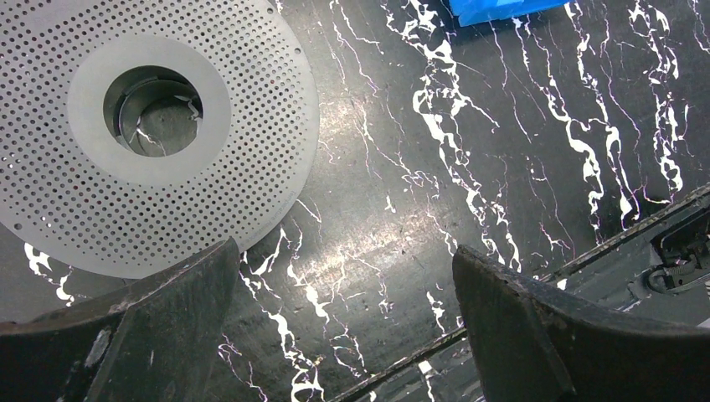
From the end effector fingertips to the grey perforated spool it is 14.3 cm.
